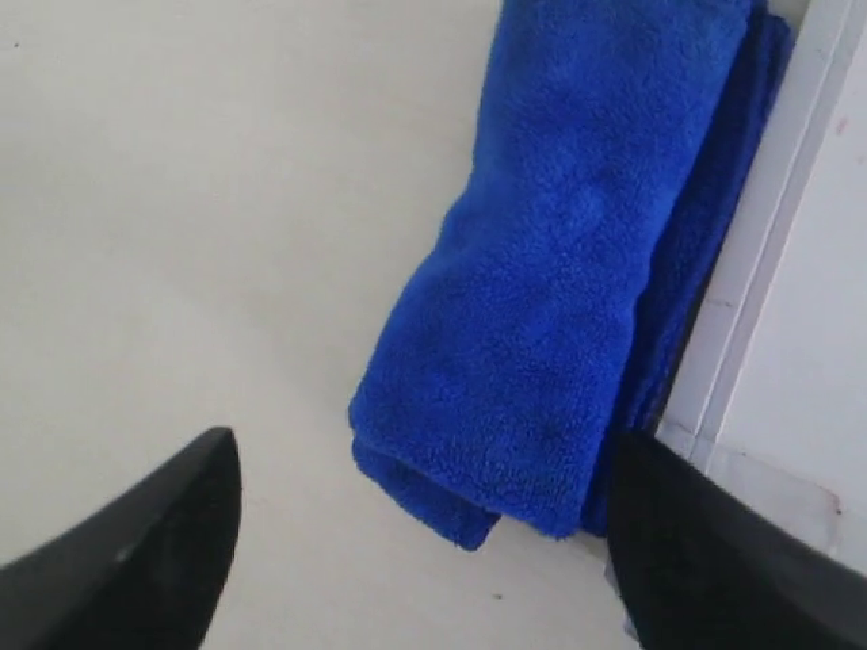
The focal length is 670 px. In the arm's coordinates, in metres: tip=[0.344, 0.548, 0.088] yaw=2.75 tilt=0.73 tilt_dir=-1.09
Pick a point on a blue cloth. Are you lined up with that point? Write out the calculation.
Blue cloth: pixel (569, 259)
Spot straight below the gripper: (546, 444)
Offset right in the image ≈ 0.007 m
Offset up in the image ≈ 0.045 m
Image right, in the arm's axes = (cos(yaw), sin(yaw)) = (cos(2.75), sin(2.75)) = (-0.924, 0.382)
Image up, in the arm's axes = (-sin(yaw), cos(yaw)) = (-0.382, -0.924)
Move = offset right * image right + offset up * image up = 0.007 * (-0.924, 0.382) + 0.045 * (-0.382, -0.924) = (-0.024, -0.039) m
New position = tip + move = (0.344, 0.548) + (-0.024, -0.039) = (0.320, 0.509) m
Length of the move = sqrt((-0.024)^2 + (-0.039)^2) = 0.046 m
Lined up (within 0.02 m)? 0.046 >= 0.02, so no
